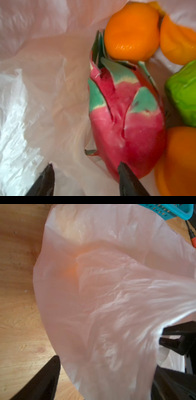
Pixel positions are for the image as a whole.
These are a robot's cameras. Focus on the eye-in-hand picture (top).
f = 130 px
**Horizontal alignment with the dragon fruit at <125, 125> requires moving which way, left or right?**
I'd say right.

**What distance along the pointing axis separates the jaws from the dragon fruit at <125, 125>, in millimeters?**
I'd say 26 mm.

